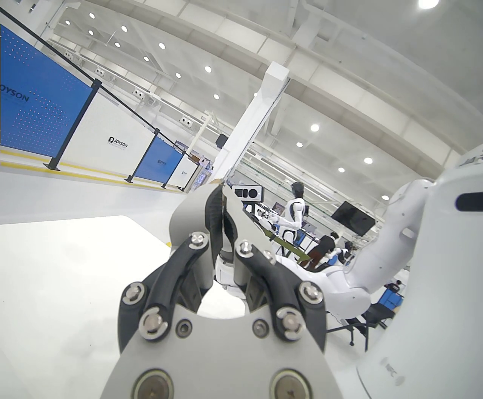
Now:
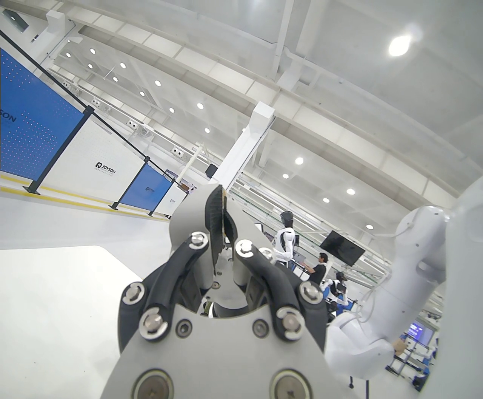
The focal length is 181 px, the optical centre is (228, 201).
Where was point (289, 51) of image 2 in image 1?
[306, 2]
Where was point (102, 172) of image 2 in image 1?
[115, 146]
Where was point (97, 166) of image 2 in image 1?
[110, 140]
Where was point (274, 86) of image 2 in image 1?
[289, 43]
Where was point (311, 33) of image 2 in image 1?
out of view
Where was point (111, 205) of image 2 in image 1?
[126, 179]
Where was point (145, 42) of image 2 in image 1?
[146, 1]
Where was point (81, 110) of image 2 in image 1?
[89, 84]
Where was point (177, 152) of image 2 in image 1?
[186, 121]
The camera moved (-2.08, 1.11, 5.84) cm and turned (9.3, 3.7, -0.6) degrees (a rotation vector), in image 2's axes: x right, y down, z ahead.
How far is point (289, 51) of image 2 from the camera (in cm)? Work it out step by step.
Match in image 1: (306, 2)
Lens distortion: too large to triangulate
Estimated depth ~ 398.5 cm
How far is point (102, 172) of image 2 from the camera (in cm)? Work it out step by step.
Match in image 1: (115, 146)
Lens distortion: small
Without the rotation = (115, 146) rotated by (-9.3, -3.7, 0.6) degrees = (103, 174)
Shift in y = 174 - 172 = 2 px, too small to triangulate
Estimated depth ~ 269.2 cm
